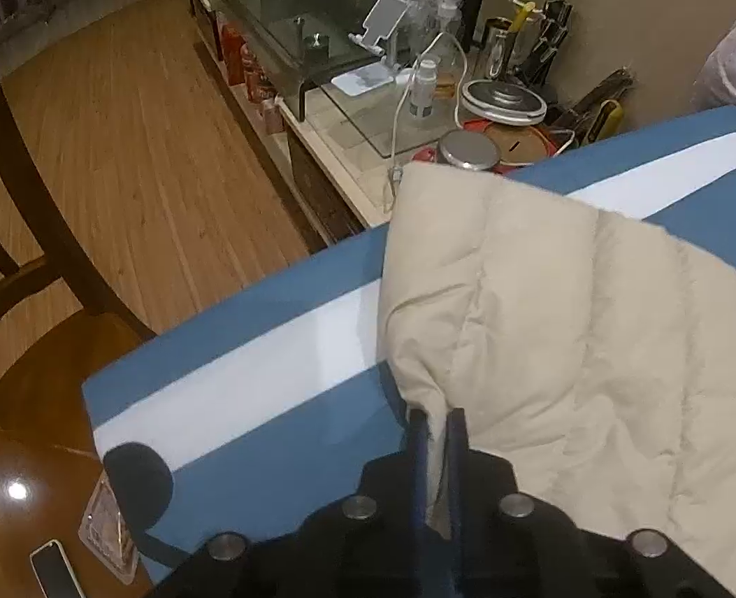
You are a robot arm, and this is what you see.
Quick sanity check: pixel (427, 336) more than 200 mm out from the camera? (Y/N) N.
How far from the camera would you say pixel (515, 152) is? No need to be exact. 580 mm.
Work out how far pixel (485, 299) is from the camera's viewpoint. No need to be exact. 135 mm.
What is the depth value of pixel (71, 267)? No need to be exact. 456 mm.
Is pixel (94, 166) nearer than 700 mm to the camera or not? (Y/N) N.
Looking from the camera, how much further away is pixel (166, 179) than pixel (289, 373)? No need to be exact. 1110 mm.
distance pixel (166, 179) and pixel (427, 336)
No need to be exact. 1371 mm.
